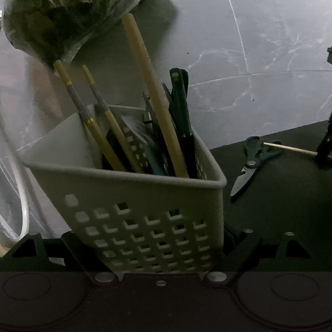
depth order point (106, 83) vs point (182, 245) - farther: point (106, 83)
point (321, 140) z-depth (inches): 12
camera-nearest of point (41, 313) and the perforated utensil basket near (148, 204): point (41, 313)
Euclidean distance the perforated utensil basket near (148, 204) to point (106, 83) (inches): 12
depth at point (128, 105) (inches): 13
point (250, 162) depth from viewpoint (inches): 12
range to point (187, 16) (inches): 10
